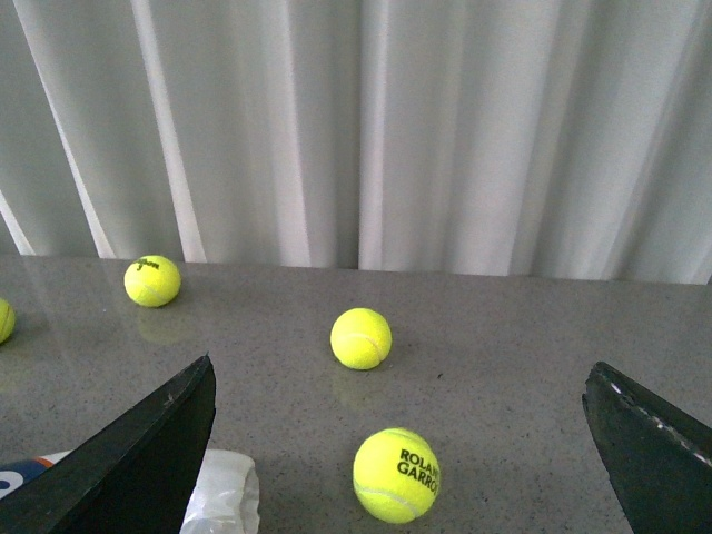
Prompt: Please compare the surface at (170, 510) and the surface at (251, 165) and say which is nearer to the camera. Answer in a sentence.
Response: Of the surface at (170, 510) and the surface at (251, 165), the shallower in depth is the surface at (170, 510).

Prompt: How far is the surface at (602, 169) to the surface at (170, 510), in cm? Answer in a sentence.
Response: The 3D distance between the surface at (602, 169) and the surface at (170, 510) comes to 66.6 centimetres.

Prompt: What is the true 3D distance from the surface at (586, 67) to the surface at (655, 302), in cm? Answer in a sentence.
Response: The estimated distance from the surface at (655, 302) to the surface at (586, 67) is 33.7 centimetres.

